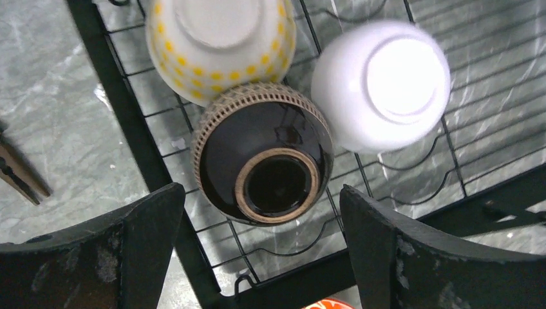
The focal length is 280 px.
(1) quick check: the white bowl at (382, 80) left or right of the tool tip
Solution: right
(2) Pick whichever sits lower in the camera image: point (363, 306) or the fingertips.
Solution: point (363, 306)
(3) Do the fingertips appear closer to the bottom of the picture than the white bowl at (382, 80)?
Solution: yes
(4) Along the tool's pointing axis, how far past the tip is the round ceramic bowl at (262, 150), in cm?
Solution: 2.9
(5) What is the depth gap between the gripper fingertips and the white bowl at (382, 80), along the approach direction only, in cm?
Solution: 8.2
